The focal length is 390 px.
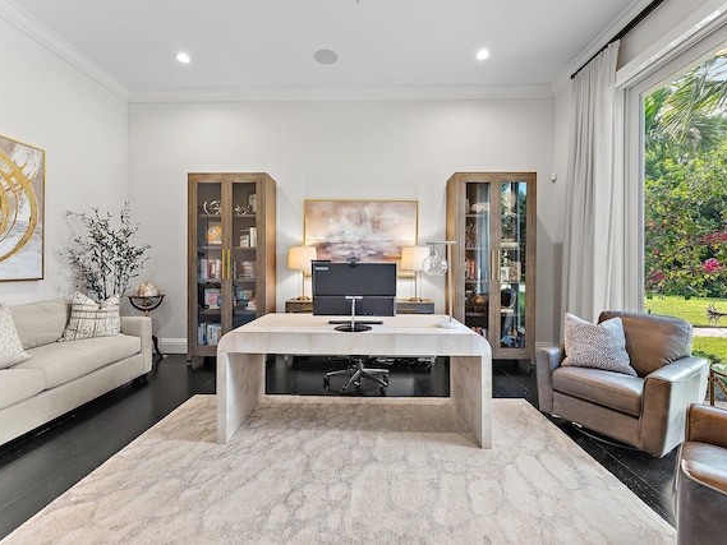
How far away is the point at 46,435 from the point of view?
250cm

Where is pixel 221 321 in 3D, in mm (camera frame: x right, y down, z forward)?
(-1579, 538, 4318)

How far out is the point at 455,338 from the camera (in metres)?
2.33

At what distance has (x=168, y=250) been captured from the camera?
471 cm

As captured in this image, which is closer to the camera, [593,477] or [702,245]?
[593,477]

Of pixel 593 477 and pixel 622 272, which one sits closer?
pixel 593 477

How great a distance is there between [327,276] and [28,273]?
2801mm

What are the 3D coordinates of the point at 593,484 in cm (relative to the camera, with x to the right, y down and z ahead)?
(116, 107, 196)

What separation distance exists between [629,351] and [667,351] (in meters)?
0.22

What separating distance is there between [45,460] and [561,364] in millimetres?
3296

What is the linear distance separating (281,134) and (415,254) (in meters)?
2.18

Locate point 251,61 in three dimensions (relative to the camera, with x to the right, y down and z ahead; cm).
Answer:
(-117, -220, 404)

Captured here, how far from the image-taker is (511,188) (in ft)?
13.7

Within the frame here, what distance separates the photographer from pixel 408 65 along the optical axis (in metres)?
4.11

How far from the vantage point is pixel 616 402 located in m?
2.33

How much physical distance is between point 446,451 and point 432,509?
1.93 feet

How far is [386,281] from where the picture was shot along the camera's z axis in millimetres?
2586

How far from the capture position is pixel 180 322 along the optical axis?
15.5ft

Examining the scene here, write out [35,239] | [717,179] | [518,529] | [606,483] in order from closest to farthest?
1. [518,529]
2. [606,483]
3. [717,179]
4. [35,239]

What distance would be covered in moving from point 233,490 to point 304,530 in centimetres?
48

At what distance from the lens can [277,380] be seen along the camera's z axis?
369 centimetres

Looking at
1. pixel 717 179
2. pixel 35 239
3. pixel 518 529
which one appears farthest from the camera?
pixel 35 239

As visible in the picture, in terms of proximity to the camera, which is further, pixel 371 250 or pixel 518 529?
pixel 371 250
